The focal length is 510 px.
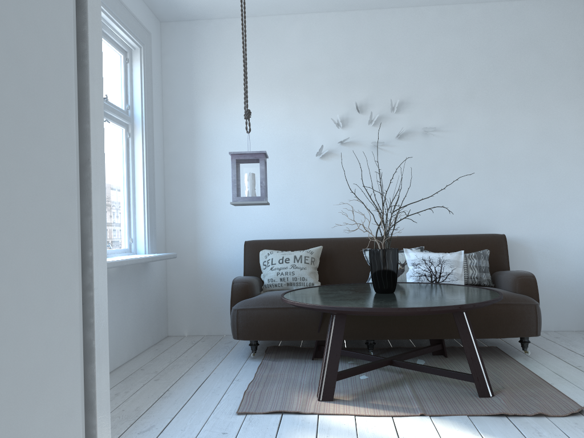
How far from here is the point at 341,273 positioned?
410 cm

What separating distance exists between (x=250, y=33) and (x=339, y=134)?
1199 mm

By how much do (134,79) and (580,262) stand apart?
154 inches

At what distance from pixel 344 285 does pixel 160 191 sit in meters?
1.87

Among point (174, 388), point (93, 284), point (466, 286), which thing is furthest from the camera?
point (466, 286)

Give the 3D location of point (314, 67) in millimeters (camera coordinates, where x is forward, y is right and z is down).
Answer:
(4428, 197, -1412)

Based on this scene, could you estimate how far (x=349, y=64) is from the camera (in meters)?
4.41

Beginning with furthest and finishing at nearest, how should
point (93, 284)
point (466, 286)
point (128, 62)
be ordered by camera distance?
1. point (128, 62)
2. point (466, 286)
3. point (93, 284)

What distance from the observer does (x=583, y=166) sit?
4.25m

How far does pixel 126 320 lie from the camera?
3610 mm

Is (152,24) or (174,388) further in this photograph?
(152,24)

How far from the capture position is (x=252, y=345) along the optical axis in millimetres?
3570

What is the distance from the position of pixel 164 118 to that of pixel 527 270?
342cm

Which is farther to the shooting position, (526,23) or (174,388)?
(526,23)

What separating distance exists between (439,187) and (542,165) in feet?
2.86

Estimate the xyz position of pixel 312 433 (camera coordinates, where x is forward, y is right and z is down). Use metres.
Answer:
(2.22, 0.09, 0.90)

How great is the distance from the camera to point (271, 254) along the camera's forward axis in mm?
4057

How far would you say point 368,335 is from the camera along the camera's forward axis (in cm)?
340

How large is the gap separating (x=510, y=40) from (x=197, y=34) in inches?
107

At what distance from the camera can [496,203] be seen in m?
4.30

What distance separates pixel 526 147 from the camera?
4.28 metres

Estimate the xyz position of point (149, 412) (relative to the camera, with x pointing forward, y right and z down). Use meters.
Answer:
(2.54, -0.72, 0.92)

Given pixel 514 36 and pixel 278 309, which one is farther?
pixel 514 36
